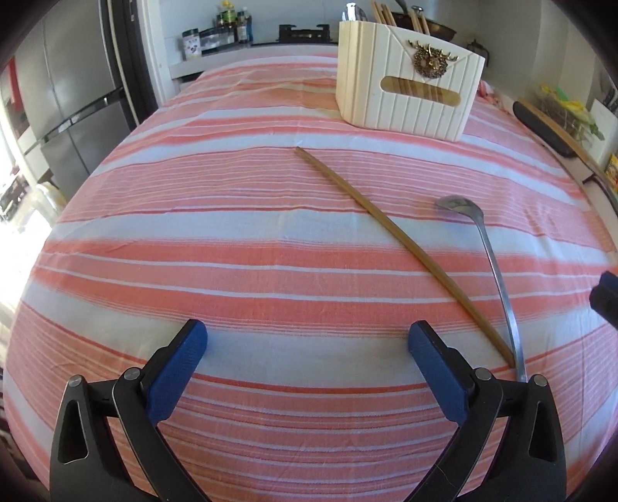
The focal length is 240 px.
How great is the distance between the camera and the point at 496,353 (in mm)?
97

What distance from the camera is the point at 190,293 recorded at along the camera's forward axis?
0.122 meters

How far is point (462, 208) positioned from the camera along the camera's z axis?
0.473ft

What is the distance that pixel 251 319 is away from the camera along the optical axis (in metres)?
0.114

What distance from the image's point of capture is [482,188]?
182 mm

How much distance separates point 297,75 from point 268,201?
0.393 metres

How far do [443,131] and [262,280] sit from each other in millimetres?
266

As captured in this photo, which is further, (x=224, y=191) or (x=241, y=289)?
(x=224, y=191)

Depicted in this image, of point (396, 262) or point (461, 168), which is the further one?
point (461, 168)

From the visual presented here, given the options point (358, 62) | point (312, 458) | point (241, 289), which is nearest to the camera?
point (312, 458)

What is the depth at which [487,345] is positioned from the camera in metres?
0.101

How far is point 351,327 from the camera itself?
0.367ft

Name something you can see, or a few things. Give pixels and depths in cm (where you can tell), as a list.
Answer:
- pink-and-white striped cloth [231, 251]: 13.8 cm
- cream utensil holder [406, 89]: 19.0 cm
- wooden chopstick [401, 236]: 14.3 cm
- fridge [77, 96]
- metal spoon [494, 270]: 12.7 cm

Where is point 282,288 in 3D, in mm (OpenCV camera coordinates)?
(-13, 17, 124)

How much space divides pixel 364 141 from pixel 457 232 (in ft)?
0.422

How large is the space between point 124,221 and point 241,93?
0.965 feet

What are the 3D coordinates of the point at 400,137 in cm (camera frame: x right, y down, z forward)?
(10.2, -12.9, 22.4)

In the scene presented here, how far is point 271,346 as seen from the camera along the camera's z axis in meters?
0.106
